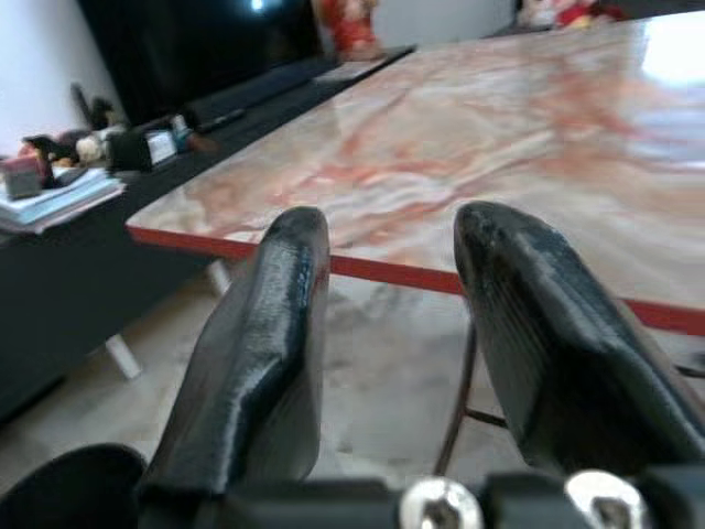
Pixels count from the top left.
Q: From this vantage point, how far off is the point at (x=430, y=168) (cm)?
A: It's roughly 39.4 cm from the lens.
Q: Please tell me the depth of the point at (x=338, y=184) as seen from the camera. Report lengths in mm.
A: Roughly 407 mm from the viewpoint.
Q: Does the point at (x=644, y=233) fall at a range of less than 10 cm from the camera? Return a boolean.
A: false
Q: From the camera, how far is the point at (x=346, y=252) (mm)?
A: Somewhere near 296 mm.
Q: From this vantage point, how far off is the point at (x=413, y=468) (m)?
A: The camera is 0.889 m from the point at (x=413, y=468).
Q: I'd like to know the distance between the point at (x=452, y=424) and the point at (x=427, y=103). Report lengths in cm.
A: Roughly 57.1 cm in a straight line.
